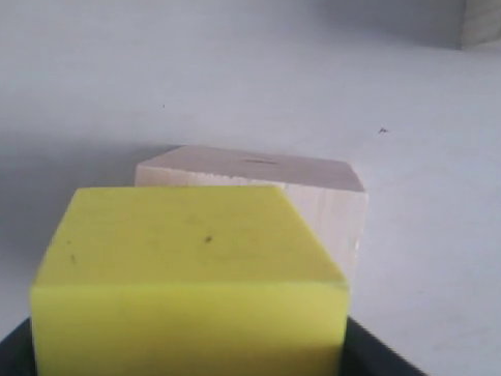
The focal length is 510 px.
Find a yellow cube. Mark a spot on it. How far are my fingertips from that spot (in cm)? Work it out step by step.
Where the fingertips would meet: pixel (185, 352), depth ~ 12.0 cm
Yellow cube: pixel (187, 333), depth ~ 8.9 cm
Ahead = object depth - fingertip depth = 8.9 - 12.0 = -3.1 cm
Right of the fingertips ~ 0.0 cm
Down from the fingertips ~ -1.2 cm
Total distance = sqrt(ahead**2 + right**2 + down**2) = sqrt((-3.1)**2 + 0.0**2 + (-1.2)**2) = 3.3 cm
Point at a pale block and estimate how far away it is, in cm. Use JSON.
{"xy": [488, 18], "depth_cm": 19.0}
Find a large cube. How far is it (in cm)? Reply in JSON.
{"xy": [306, 188], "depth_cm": 17.1}
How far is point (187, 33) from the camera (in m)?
0.248
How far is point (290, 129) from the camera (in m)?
0.246
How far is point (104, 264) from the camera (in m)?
0.094
